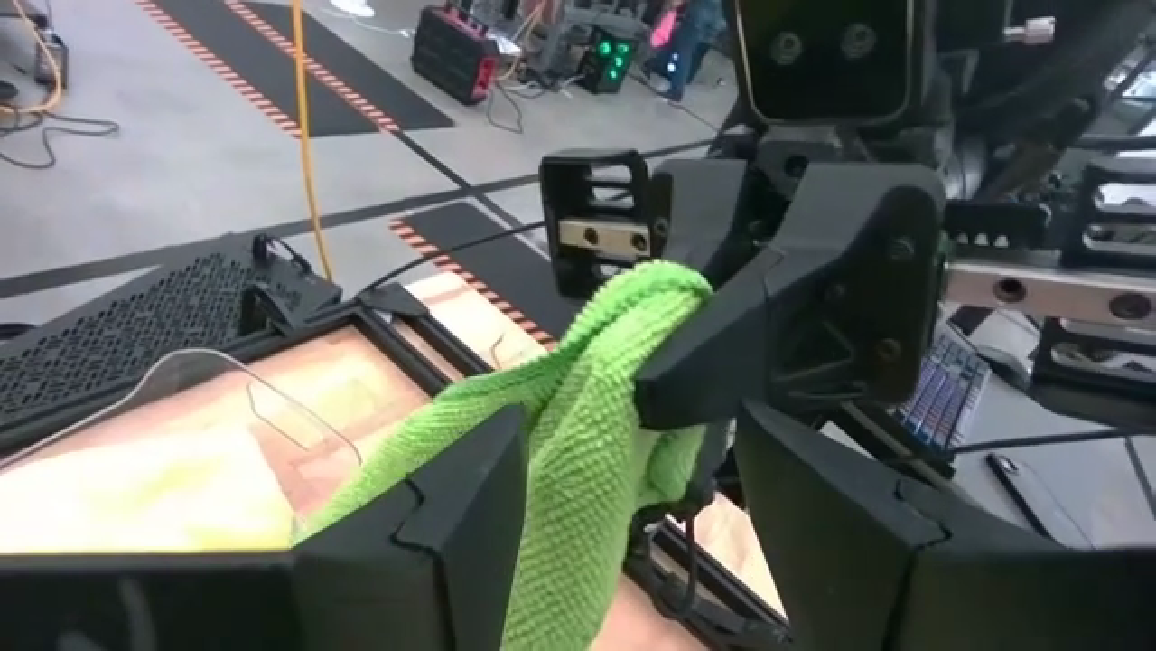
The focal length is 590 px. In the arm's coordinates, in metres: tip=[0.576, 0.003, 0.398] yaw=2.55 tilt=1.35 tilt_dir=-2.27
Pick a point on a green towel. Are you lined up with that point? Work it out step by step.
Green towel: at (636, 295)
Where the gripper would land if lowered vertically: (636, 432)
Offset right in the picture ≈ -0.004 m
Offset up in the picture ≈ 0.030 m
Picture right, in the arm's axes = (cos(yaw), sin(yaw)) = (cos(2.55), sin(2.55)) = (-0.830, 0.558)
Picture up, in the arm's axes = (-sin(yaw), cos(yaw)) = (-0.558, -0.830)
Move = offset right × picture right + offset up × picture up = -0.004 × (-0.830, 0.558) + 0.030 × (-0.558, -0.830) = (-0.013, -0.027) m
New position = tip + move = (0.576, 0.003) + (-0.013, -0.027) = (0.563, -0.024) m
Length of the move = √((-0.013)² + (-0.027)²) = 0.030 m
Lined up (within 0.02 m)? 0.030 ≥ 0.02, so no
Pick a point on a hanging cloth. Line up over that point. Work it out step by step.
Hanging cloth: at (578, 451)
Where the gripper would land if lowered vertically: (636, 432)
Offset right in the picture ≈ -0.008 m
Offset up in the picture ≈ -0.002 m
Picture right, in the arm's axes = (cos(yaw), sin(yaw)) = (cos(2.55), sin(2.55)) = (-0.830, 0.558)
Picture up, in the arm's axes = (-sin(yaw), cos(yaw)) = (-0.558, -0.830)
Move = offset right × picture right + offset up × picture up = -0.008 × (-0.830, 0.558) + (-0.002) × (-0.558, -0.830) = (0.008, -0.003) m
New position = tip + move = (0.576, 0.003) + (0.008, -0.003) = (0.584, 0.000) m
Length of the move = √(0.008² + (-0.003)²) = 0.009 m
Lined up before the move (within 0.02 m)? 0.009 < 0.02, so yes
